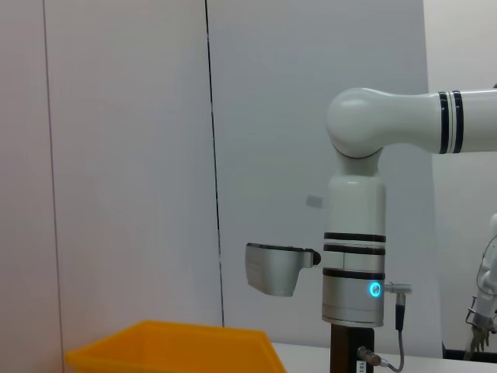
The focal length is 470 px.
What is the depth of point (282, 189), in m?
0.900
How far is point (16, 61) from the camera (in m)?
0.531
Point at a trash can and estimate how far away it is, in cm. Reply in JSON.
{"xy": [178, 349], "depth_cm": 62.0}
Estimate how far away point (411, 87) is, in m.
0.811
